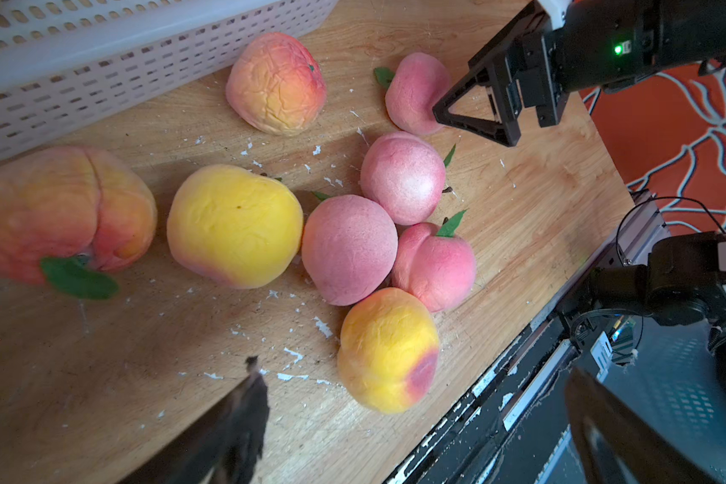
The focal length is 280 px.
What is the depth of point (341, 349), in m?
0.205
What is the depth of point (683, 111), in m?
0.516
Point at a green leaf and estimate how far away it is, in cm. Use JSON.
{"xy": [67, 273], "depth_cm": 15.0}
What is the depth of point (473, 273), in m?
0.243
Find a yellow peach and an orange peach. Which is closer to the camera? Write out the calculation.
Yellow peach: pixel (236, 215), depth ≈ 16.7 cm
Orange peach: pixel (276, 86), depth ≈ 20.6 cm
Comparison: 16.7 < 20.6
Closer: yellow peach
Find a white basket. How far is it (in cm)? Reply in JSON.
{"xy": [98, 44], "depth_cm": 12.7}
